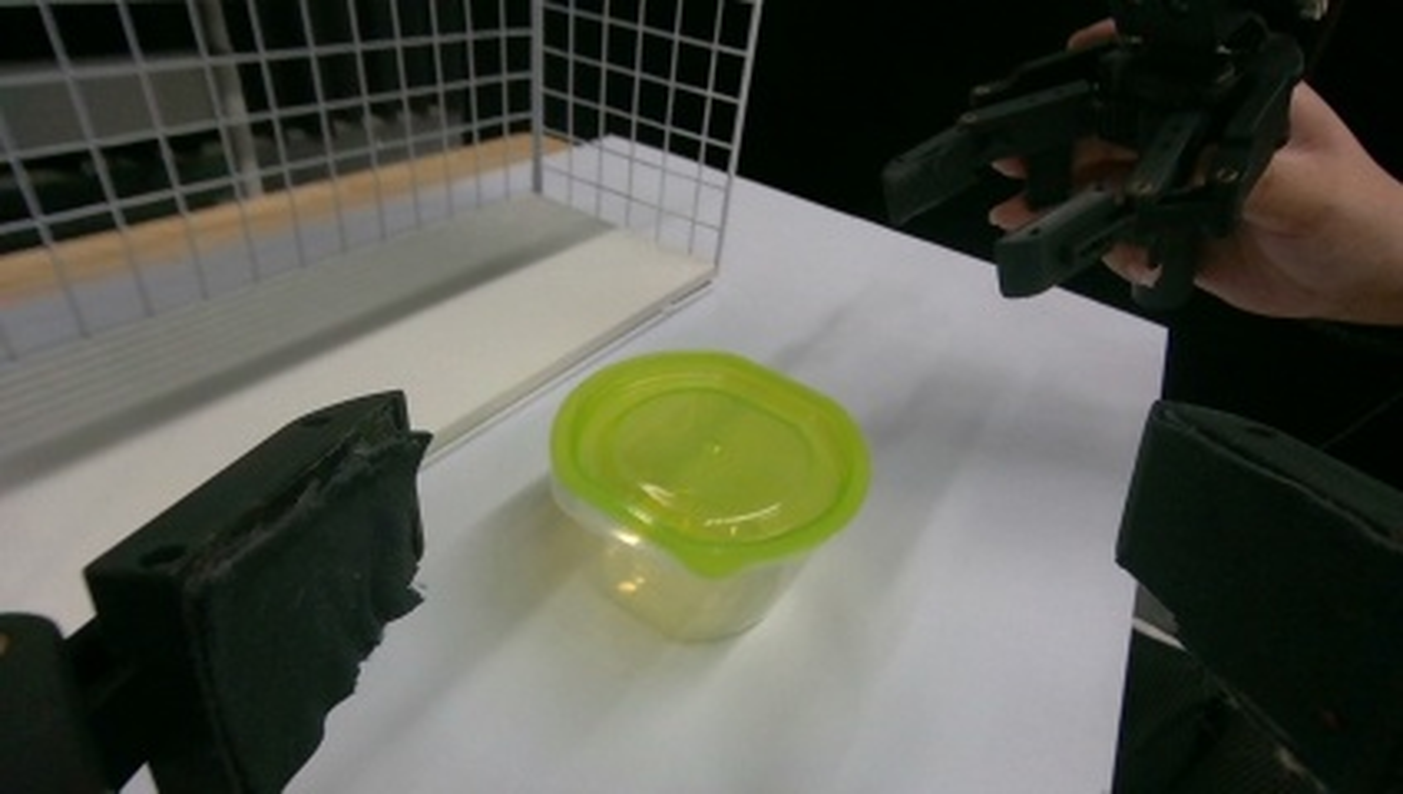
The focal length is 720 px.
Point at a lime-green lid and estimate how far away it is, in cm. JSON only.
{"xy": [709, 481], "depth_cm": 24.0}
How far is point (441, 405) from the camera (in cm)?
31.3
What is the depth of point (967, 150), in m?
0.28
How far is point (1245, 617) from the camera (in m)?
0.07
